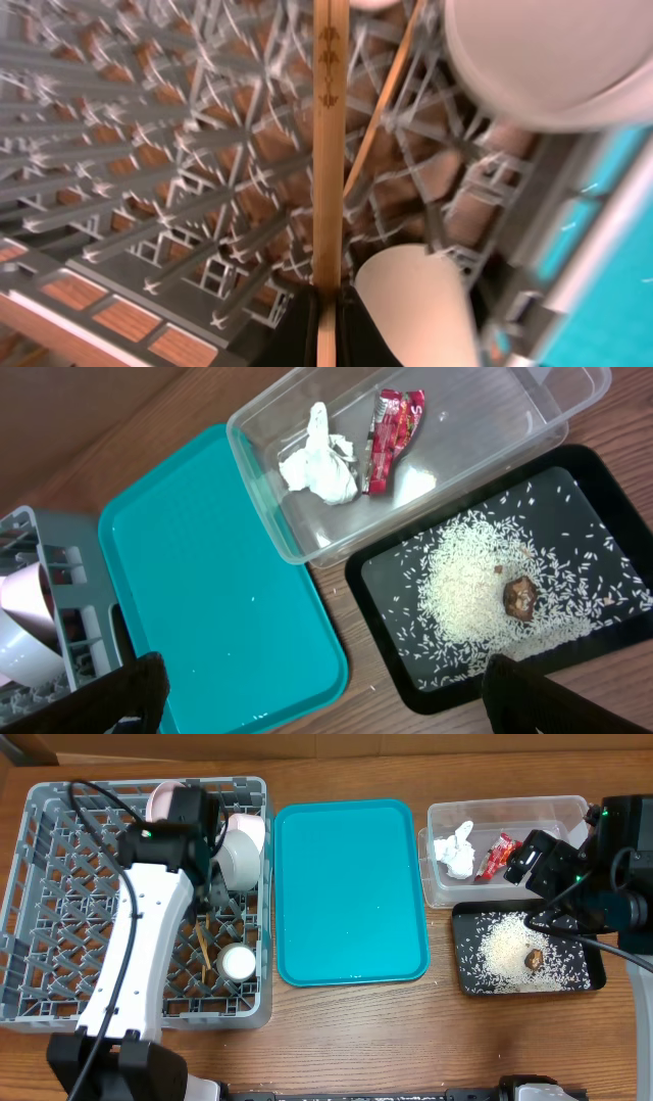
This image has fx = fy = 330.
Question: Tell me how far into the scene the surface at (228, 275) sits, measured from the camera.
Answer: 29.5 cm or so.

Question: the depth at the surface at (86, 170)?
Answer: It's roughly 28.7 cm from the lens.

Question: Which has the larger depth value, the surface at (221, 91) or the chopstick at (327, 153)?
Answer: The surface at (221, 91), it's more distant.

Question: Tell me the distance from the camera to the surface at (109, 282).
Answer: It's about 26.8 cm away.

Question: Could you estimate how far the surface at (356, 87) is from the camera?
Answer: About 23.9 cm from the camera.

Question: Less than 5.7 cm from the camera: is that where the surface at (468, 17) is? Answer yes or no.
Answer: no

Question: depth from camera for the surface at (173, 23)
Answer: Estimated at 26.2 cm.

